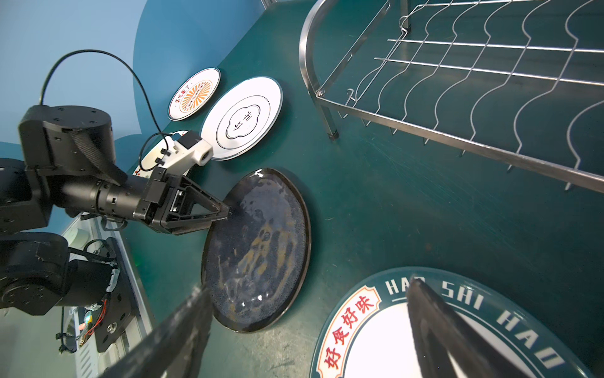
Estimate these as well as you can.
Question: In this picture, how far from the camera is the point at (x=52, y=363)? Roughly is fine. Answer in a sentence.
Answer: The point at (x=52, y=363) appears at a camera distance of 36 cm.

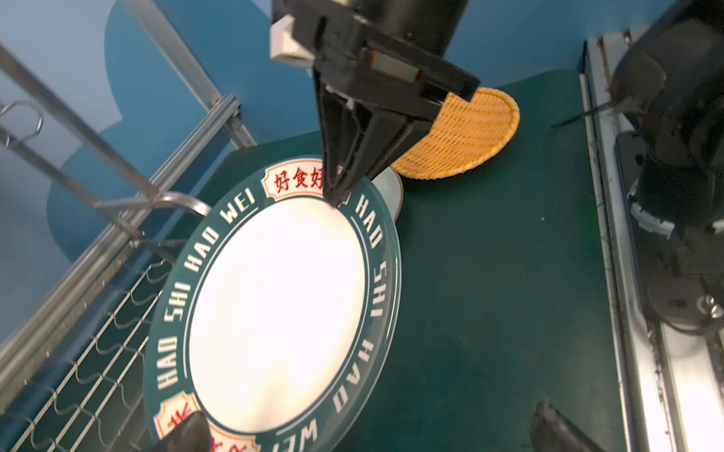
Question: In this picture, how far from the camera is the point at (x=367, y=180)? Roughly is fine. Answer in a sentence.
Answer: The point at (x=367, y=180) appears at a camera distance of 19 cm.

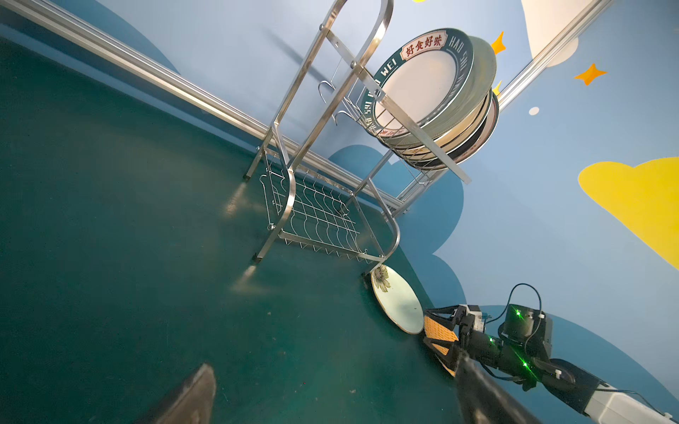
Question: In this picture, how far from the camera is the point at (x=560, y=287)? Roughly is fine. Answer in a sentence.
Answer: The point at (x=560, y=287) appears at a camera distance of 64 cm.

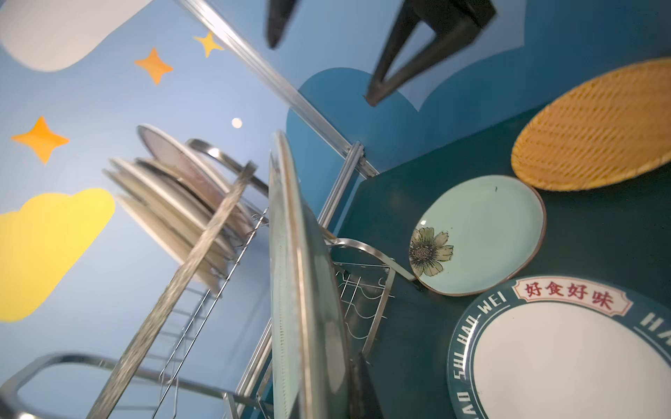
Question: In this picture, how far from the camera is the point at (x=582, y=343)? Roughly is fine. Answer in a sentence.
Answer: The point at (x=582, y=343) appears at a camera distance of 22 cm.

